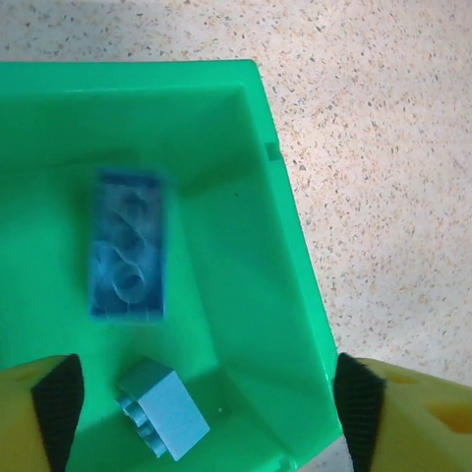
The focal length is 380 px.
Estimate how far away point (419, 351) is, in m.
0.28
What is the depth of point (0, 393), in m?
0.07
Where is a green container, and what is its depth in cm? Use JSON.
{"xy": [282, 296], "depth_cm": 14.5}
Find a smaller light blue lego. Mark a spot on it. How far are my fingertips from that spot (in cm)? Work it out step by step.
Where the fingertips would meet: pixel (208, 376), depth ≈ 9.3 cm
Smaller light blue lego: pixel (164, 408), depth ≈ 15.4 cm
Ahead = object depth - fingertip depth = 15.4 - 9.3 = 6.1 cm
Right of the fingertips ≈ -1.7 cm
Down from the fingertips ≈ 3.6 cm
Distance = √(ahead² + right² + down²) = √(6.1² + (-1.7)² + 3.6²) = 7.3 cm
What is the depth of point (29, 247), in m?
0.17
